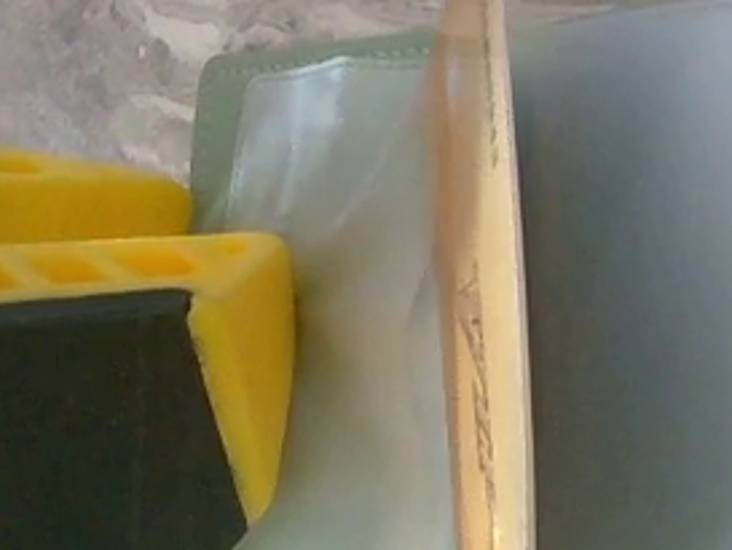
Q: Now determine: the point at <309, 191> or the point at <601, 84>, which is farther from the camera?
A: point at <309, 191>
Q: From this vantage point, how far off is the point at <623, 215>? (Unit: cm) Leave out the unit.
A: 12.9
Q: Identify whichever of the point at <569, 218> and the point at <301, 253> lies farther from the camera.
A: point at <301, 253>
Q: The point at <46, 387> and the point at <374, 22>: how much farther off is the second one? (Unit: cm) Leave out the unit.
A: 4.7
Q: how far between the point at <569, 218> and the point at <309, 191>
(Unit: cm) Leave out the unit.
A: 5.3
